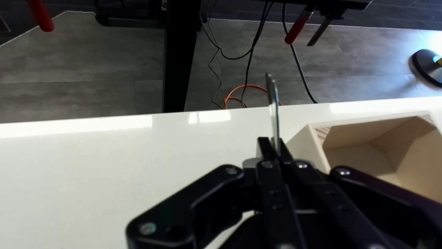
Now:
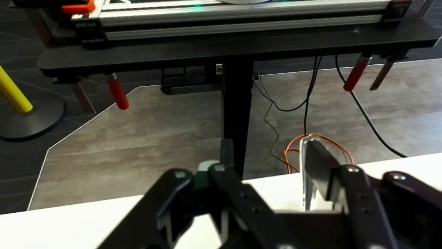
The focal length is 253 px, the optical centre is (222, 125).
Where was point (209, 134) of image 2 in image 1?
[150, 75]
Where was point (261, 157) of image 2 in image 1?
[202, 103]
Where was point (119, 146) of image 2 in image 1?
[44, 79]
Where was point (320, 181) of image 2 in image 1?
moved
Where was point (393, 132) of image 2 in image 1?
[321, 90]
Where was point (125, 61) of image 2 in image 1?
out of view
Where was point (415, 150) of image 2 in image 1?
hidden
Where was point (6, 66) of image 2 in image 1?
out of view
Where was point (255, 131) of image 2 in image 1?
[198, 77]
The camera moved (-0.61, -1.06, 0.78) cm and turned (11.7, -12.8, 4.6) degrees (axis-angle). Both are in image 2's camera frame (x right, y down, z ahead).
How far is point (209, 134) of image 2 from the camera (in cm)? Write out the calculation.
Match in image 1: (150, 75)
Lens distortion: small
Without the rotation = (150, 75) rotated by (-11.7, 12.8, -4.6) degrees = (208, 132)
Disparity in y = 132 - 134 = -2 px, too small to triangulate
Estimated depth: about 132.7 cm
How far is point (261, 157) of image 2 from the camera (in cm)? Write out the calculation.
Match in image 1: (202, 103)
Lens distortion: small
Without the rotation = (202, 103) rotated by (-11.7, 12.8, -4.6) degrees = (259, 154)
Disparity in y = 154 - 157 = -3 px, too small to triangulate
Estimated depth: about 122.8 cm
